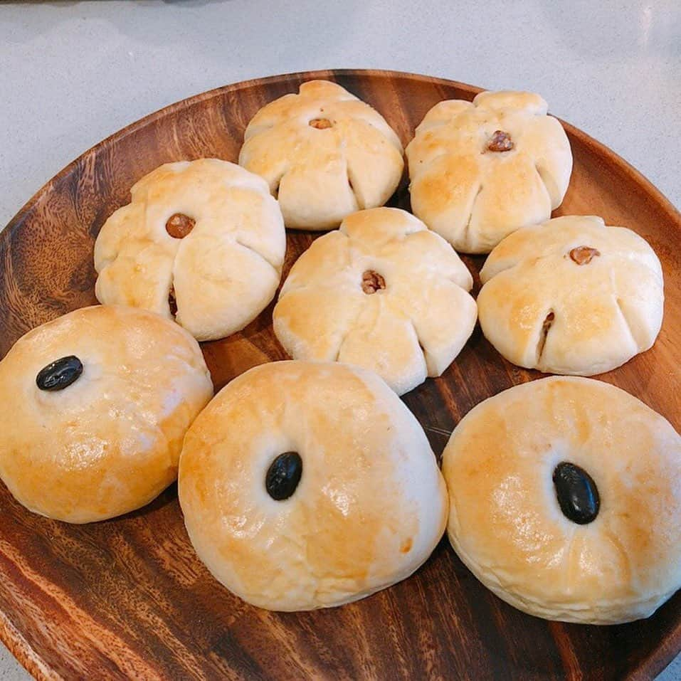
What gripper opening do I need for the baked pastry seen at (310, 487) in centimeters?
7

How far off is the baked pastry seen at (310, 487) from whoever took this picture in centimeters?
27

